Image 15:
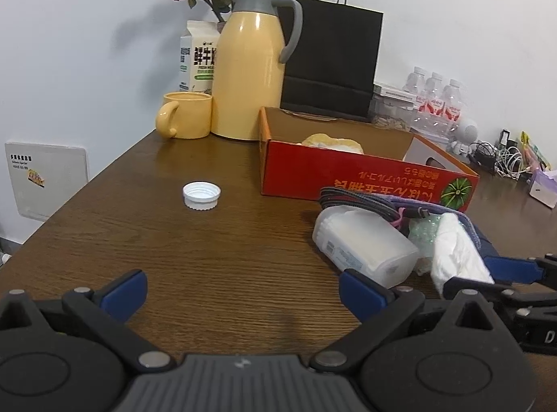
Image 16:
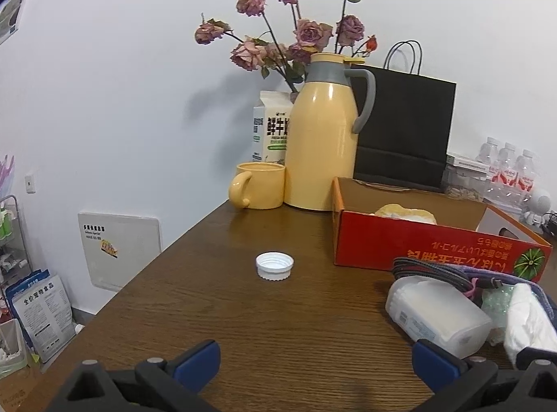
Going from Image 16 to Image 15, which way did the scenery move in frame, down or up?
Up

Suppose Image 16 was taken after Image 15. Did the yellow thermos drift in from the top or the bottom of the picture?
The top

